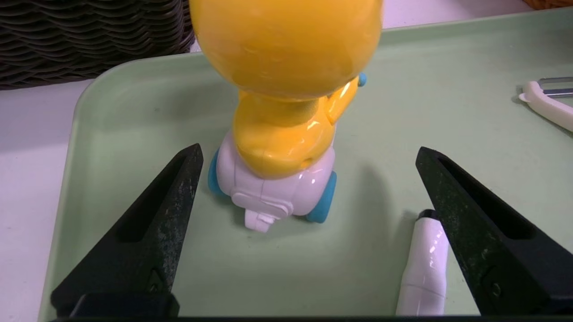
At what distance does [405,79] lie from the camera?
0.626 feet

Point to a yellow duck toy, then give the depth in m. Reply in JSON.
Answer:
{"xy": [284, 90], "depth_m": 0.073}

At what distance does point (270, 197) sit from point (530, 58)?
8.63 inches

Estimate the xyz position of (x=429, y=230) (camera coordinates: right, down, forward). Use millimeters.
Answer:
(64, 30, 128)

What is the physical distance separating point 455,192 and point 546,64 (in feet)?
0.604

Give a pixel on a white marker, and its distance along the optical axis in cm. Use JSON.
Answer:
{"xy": [424, 264], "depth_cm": 12.1}

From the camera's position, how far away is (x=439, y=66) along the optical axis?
197 millimetres

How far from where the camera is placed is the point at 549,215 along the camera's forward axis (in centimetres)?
14.6

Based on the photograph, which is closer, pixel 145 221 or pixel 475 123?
pixel 145 221

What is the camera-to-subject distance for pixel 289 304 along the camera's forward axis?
0.125 meters

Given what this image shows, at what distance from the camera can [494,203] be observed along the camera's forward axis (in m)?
0.086

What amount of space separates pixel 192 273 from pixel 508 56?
0.249m

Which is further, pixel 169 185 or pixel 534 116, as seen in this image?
pixel 534 116

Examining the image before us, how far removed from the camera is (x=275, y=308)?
124 mm

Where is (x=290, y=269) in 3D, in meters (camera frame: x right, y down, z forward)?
(0.002, 0.049, 0.132)

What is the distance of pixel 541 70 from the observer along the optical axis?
0.197 meters

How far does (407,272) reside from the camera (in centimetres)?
12.4

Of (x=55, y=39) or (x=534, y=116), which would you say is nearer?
(x=55, y=39)

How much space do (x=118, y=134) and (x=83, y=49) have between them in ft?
0.172
